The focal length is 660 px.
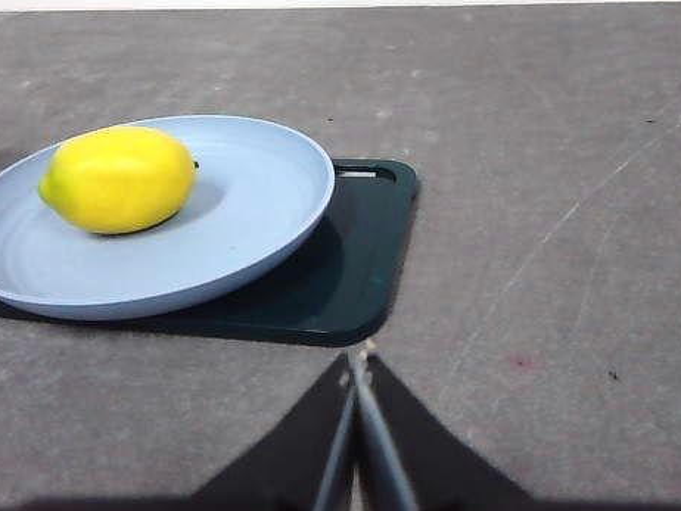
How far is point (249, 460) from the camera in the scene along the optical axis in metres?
0.089

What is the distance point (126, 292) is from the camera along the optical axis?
32.8 centimetres

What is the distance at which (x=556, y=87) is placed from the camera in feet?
1.673

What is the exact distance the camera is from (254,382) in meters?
0.286

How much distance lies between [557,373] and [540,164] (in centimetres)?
18.0

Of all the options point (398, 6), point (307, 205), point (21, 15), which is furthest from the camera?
point (21, 15)

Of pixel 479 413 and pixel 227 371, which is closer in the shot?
pixel 479 413

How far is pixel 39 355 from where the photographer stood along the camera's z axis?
31.1cm

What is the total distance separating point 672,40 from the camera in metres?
0.571

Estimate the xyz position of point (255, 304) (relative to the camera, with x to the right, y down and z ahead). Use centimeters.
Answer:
(-4.0, 2.3, 31.8)

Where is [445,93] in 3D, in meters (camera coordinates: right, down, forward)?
(0.082, -0.127, 0.515)

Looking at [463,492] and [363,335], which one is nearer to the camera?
[463,492]

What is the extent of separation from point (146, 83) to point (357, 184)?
0.273 metres

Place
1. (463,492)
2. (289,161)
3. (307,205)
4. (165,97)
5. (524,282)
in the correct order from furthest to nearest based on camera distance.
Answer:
(165,97), (289,161), (307,205), (524,282), (463,492)

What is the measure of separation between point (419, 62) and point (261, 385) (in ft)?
1.242

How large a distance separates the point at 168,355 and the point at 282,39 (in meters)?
0.433

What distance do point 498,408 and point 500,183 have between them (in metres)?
0.176

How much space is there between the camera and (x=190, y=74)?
0.589 m

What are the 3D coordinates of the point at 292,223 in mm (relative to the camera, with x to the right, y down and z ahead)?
(-26, -17, 355)

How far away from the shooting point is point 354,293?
1.045ft

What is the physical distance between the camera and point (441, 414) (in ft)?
0.864

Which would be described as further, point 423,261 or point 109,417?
point 423,261

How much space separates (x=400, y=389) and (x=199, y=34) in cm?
63.7
